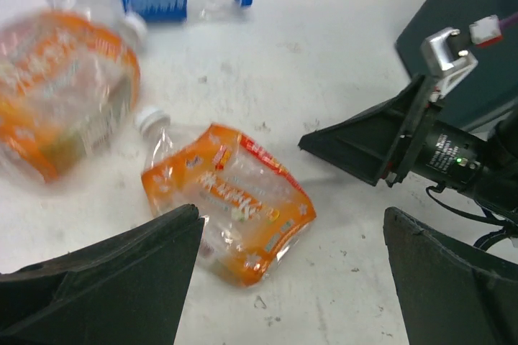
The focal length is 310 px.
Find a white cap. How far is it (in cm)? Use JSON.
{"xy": [151, 114], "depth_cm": 34.1}
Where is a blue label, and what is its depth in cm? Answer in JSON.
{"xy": [170, 14], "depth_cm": 37.3}
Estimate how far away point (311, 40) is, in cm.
49.8
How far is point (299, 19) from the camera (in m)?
0.505
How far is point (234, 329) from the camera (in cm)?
29.6
